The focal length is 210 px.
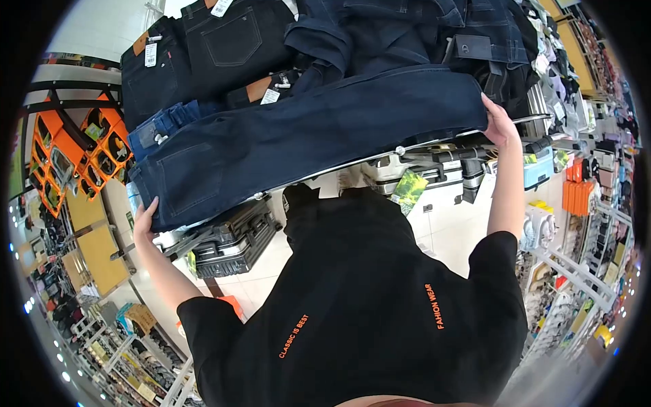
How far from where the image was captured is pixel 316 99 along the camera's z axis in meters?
0.436

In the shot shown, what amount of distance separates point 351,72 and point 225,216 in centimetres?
104.4

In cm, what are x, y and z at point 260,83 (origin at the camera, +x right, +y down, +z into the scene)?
(-19.0, -34.3, 51.1)

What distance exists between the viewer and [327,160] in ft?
1.686

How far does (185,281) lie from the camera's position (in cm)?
39.3

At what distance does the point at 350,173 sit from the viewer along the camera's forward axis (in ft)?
4.215

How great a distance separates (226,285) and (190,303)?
61.82 inches

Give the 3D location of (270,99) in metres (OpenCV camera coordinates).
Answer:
(-0.158, -0.296, 0.530)

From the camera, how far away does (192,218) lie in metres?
0.476

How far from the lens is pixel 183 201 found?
0.449 m

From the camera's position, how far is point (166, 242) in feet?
2.927

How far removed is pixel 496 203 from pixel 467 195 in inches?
20.37

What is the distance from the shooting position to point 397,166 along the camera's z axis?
742 millimetres

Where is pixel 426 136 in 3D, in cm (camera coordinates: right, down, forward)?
(24.9, -16.5, 45.8)

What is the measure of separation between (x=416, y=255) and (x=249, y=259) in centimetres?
83.0

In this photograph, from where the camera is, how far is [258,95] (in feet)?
1.713
